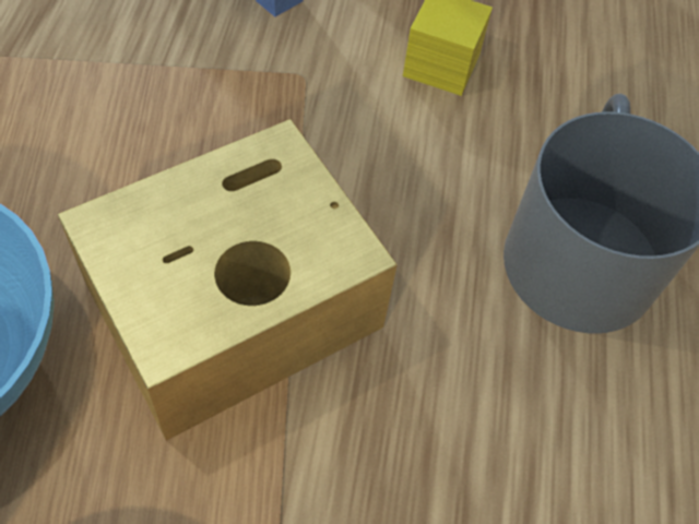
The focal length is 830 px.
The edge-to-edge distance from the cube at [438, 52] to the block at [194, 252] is 13.0 cm.
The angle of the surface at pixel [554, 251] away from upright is 1°.
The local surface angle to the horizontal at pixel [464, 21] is 0°.
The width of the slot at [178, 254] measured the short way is 0.5 cm.
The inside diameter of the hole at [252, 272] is 3.8 cm.
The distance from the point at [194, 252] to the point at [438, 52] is 23.7 cm.
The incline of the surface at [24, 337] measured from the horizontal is 42°.
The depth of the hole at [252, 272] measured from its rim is 5.7 cm.
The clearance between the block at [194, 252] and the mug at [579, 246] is 8.3 cm.
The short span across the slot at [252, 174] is 1.1 cm.
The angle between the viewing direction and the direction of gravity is 32°.
